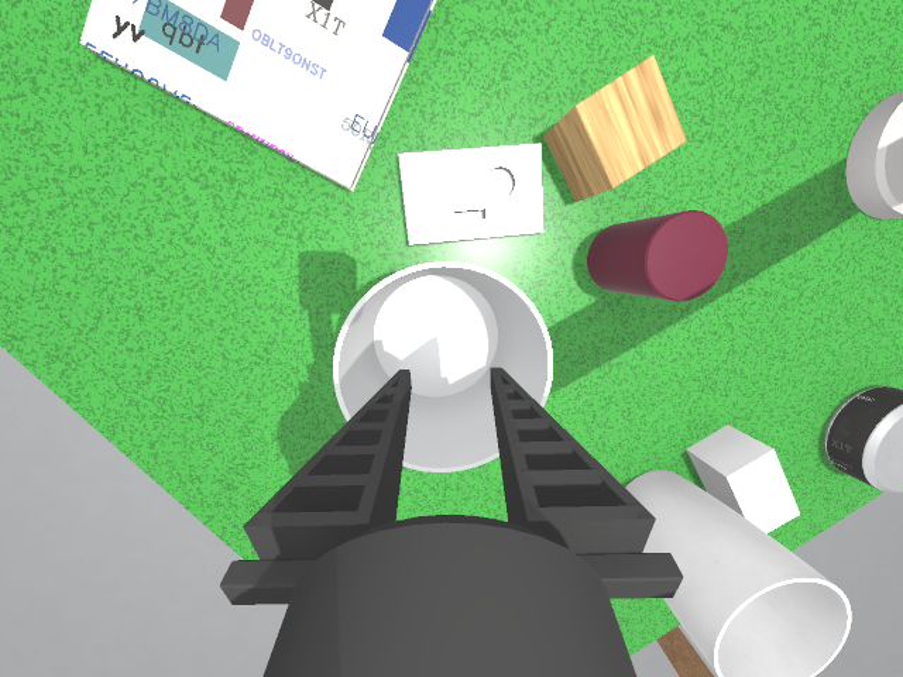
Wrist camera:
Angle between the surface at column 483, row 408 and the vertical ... 6°
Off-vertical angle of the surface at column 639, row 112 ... 90°
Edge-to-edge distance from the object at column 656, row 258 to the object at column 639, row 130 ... 2.7 cm
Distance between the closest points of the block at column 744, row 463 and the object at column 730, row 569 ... 0.8 cm
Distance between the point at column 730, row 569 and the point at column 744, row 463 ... 9.0 cm
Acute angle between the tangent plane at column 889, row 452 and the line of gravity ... 90°
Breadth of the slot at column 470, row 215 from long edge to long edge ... 0.6 cm
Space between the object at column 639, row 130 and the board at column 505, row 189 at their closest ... 0.7 cm
